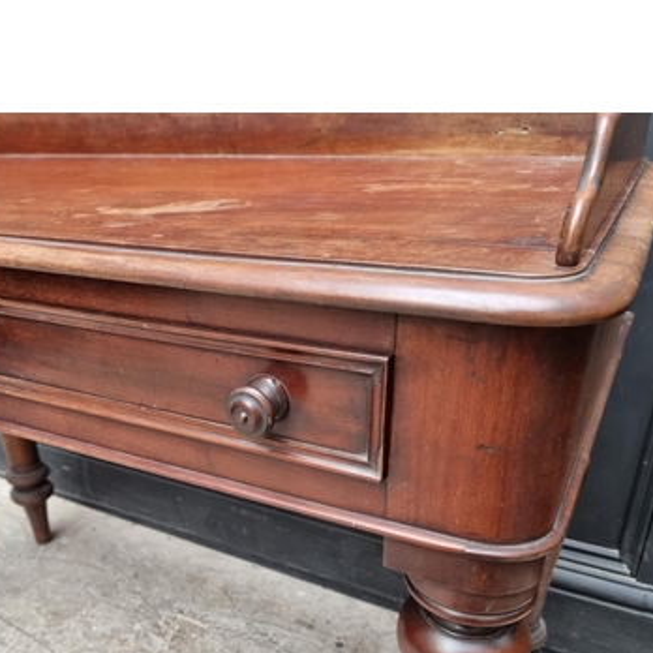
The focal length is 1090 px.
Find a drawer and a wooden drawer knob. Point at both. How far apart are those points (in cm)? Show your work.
Drawer: pixel (164, 378), depth ≈ 86.8 cm
Wooden drawer knob: pixel (258, 406), depth ≈ 81.1 cm
Difference in the image plane ≈ 7.8 cm
Depth difference = 86.8 - 81.1 = 5.7 cm
Distance = √(difference in the image plane² + depth difference²) = √(7.8² + 5.7²) = 9.7 cm
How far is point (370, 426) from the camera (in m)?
0.792
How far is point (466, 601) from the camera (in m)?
0.839
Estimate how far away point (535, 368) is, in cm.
72.0
